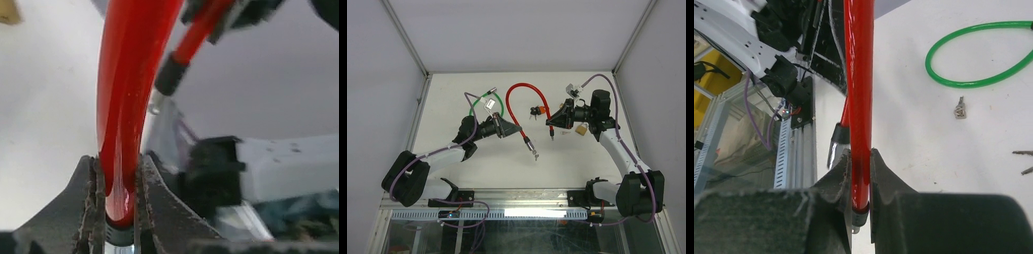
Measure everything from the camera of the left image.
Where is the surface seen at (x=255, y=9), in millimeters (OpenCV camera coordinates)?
(56, -78, 270)

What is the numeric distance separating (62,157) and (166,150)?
10.85 inches

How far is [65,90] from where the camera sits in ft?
1.638

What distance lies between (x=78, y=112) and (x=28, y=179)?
0.144 meters

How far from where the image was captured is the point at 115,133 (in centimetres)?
10.2

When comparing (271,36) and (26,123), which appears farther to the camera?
(271,36)

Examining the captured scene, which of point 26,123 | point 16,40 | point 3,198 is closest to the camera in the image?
point 3,198

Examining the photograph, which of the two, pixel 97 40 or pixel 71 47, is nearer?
pixel 71 47

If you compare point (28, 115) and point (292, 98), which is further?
point (292, 98)

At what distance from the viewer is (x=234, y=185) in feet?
1.593

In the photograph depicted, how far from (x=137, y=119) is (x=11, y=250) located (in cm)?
6.3

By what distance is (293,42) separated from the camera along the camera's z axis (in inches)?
28.80

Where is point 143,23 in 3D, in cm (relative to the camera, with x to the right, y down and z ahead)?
(-0.5, -1.9, 7.2)

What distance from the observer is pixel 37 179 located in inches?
15.53

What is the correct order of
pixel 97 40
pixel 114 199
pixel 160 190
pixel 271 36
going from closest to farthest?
pixel 160 190, pixel 114 199, pixel 97 40, pixel 271 36

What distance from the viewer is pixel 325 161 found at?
18.28 inches

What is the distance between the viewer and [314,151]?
47.8 cm

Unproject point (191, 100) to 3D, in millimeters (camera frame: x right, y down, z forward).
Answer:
(42, -56, 825)

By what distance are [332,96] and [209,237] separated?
2.526 feet

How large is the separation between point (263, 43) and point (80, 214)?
699mm

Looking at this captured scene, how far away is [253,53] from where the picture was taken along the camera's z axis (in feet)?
2.470

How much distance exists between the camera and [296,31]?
2.364 feet

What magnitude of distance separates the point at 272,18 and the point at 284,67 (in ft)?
0.327
